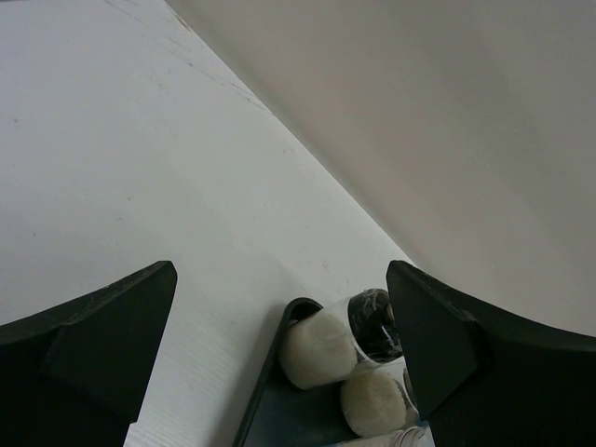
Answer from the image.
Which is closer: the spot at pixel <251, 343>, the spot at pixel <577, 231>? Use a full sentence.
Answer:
The spot at pixel <251, 343> and the spot at pixel <577, 231> differ in depth, and the closer of them is the spot at pixel <251, 343>.
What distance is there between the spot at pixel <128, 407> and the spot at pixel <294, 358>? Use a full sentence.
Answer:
The estimated distance from the spot at pixel <294, 358> to the spot at pixel <128, 407> is 22.7 cm.
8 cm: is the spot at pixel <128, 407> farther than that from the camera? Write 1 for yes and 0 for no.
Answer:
1
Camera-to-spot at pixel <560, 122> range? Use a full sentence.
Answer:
The camera depth at the spot at pixel <560, 122> is 51.6 cm.
